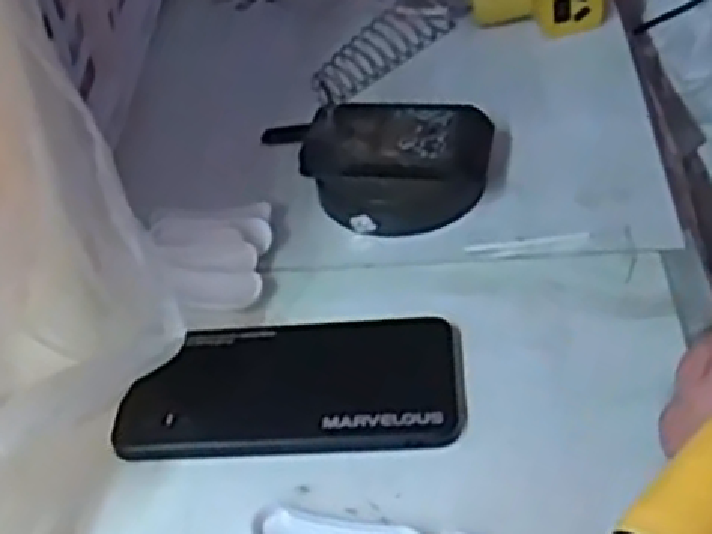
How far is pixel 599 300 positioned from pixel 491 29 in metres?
0.275

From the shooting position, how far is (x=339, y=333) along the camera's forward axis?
1.702 feet

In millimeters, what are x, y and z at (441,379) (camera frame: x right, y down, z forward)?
(40, 52, 485)

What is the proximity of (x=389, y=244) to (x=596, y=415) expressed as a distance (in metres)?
0.158

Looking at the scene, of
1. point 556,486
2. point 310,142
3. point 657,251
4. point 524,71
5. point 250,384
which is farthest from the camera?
point 524,71

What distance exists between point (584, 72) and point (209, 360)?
33.5 cm

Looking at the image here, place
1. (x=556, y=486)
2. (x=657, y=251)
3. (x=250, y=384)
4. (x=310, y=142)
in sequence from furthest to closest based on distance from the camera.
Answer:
(x=310, y=142)
(x=657, y=251)
(x=250, y=384)
(x=556, y=486)

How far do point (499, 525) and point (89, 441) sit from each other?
194mm

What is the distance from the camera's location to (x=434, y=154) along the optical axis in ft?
1.898

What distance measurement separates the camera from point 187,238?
577 millimetres

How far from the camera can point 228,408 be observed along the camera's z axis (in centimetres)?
48.3

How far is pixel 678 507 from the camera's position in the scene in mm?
192

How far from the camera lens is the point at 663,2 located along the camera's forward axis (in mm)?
825

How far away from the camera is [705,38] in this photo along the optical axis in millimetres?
800

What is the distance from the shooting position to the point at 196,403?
48.7 centimetres

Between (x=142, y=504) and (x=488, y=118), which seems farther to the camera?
(x=488, y=118)

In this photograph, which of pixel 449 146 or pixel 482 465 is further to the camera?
pixel 449 146

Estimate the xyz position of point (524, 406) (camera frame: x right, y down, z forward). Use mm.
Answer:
(77, 64, 480)

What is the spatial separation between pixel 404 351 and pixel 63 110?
197 mm

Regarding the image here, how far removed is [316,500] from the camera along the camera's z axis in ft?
1.489

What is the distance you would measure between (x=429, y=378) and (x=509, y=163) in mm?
183

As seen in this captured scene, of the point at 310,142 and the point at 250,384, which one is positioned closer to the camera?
the point at 250,384

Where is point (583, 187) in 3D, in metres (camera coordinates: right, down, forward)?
(0.131, -0.046, 0.595)
